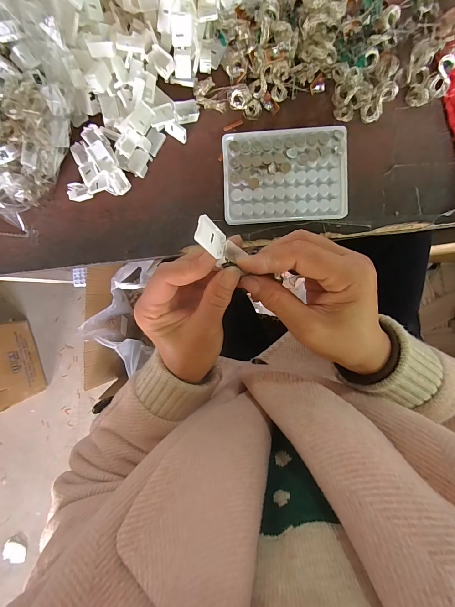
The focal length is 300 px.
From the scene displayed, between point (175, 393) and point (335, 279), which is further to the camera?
point (175, 393)

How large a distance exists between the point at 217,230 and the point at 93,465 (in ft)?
0.878

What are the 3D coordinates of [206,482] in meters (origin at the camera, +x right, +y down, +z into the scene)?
(-0.015, 0.125, 0.208)

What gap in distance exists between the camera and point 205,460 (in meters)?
0.224

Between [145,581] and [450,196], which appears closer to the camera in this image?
[145,581]

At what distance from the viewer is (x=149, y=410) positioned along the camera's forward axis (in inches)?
10.98

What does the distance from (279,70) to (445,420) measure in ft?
1.194

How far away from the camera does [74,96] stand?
0.320m

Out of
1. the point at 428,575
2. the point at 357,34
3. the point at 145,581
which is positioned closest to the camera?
the point at 428,575

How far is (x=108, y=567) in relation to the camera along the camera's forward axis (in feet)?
0.597

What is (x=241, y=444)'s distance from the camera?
0.753ft

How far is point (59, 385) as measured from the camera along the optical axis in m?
1.130

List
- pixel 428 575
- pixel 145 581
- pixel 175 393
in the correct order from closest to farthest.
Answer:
pixel 428 575 < pixel 145 581 < pixel 175 393

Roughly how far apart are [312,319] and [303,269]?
0.036 m

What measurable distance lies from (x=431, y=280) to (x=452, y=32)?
2.553ft

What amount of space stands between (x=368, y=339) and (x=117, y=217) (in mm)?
295

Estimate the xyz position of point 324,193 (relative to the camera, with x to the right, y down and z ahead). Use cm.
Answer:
(10.4, -11.7, 31.9)

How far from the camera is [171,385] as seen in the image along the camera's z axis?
263 mm

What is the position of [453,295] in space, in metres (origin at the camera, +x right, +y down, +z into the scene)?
(0.682, -0.025, 0.898)

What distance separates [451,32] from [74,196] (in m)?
0.429

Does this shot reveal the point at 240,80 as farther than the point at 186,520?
Yes

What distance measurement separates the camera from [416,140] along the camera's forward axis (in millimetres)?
325

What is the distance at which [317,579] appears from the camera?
0.520 feet
